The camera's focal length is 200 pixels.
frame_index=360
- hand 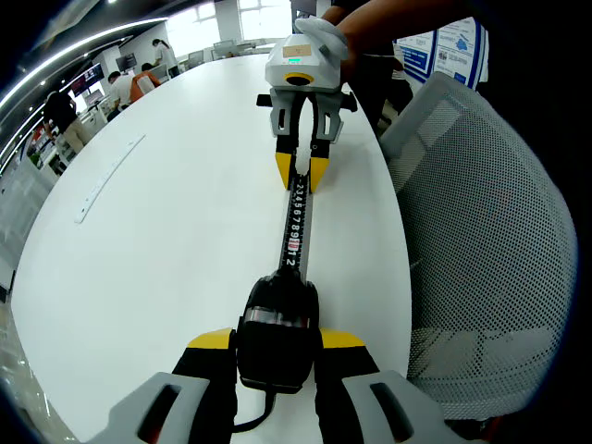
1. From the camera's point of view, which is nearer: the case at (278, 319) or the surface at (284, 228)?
The case at (278, 319).
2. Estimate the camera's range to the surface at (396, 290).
Approximately 177 mm.
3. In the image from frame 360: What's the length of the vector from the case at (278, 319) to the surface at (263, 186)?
Approximately 201 mm.
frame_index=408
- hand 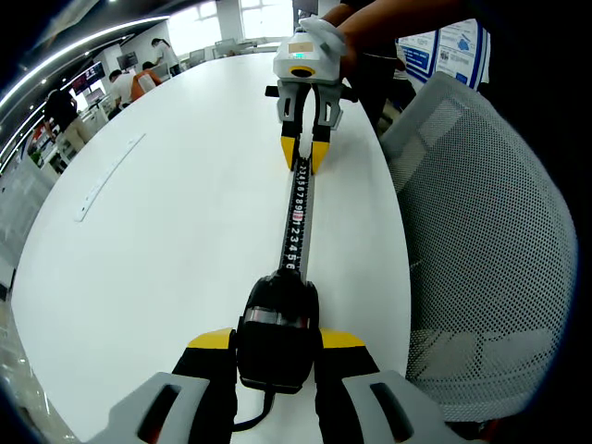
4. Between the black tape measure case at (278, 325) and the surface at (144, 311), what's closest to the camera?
The black tape measure case at (278, 325).
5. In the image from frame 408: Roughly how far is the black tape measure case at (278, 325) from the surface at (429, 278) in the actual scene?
Approximately 196 mm.
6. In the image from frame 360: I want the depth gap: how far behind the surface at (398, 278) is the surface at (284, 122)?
Approximately 35 mm.
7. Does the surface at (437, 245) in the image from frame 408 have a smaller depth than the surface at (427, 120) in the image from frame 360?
Yes.
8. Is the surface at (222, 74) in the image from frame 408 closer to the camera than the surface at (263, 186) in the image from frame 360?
No.
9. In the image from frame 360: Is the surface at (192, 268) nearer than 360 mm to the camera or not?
Yes.
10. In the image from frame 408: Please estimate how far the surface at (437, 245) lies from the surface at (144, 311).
Approximately 364 mm.
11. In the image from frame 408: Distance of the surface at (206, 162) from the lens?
Approximately 298 mm.
